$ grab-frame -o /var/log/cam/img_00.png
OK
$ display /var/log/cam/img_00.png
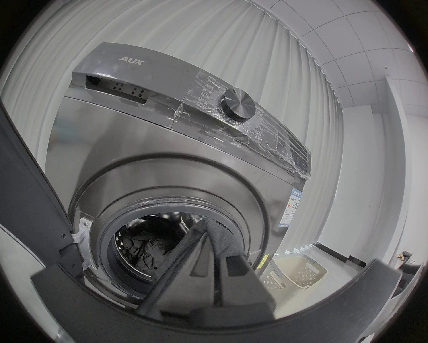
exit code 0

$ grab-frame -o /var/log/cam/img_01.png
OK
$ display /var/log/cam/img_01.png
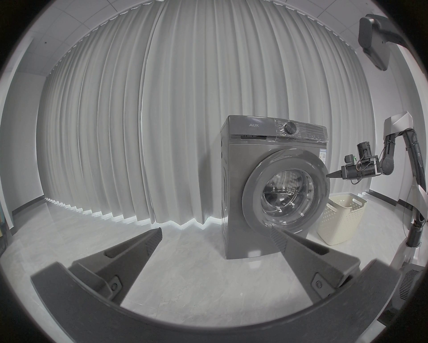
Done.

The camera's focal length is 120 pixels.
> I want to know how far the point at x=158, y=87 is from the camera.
Approximately 77.4 cm.
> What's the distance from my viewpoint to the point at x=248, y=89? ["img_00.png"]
The camera is 65.3 cm from the point at x=248, y=89.
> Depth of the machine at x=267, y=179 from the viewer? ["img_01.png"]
The machine at x=267, y=179 sits about 51.0 cm away.
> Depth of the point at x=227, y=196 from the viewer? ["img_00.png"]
That's 20.2 cm.
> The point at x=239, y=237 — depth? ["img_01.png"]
That's 58.8 cm.
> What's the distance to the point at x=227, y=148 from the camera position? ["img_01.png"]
50.0 cm.
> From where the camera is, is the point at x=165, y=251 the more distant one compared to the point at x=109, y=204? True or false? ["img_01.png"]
false
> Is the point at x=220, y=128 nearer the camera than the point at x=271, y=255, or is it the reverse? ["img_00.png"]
It's the point at x=220, y=128.
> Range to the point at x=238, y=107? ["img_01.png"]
I'd estimate 86.6 cm.
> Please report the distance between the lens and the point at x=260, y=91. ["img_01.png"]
Its depth is about 84.3 cm.
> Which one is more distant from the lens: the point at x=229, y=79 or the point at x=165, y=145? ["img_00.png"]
I'd go with the point at x=229, y=79.
